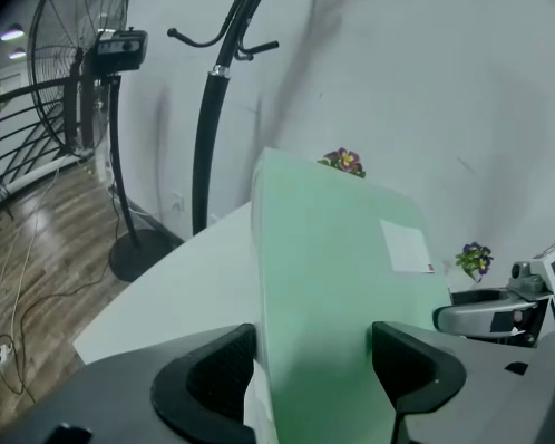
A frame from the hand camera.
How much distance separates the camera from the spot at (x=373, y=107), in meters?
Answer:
0.381 m
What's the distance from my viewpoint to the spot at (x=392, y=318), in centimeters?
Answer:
8.2 cm
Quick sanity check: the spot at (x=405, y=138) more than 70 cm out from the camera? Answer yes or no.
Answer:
no
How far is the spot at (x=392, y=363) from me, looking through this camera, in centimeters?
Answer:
4.8 cm
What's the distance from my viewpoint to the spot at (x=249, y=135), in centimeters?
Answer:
57.6 cm
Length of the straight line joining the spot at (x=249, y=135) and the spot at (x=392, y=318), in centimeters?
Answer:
64.0 cm
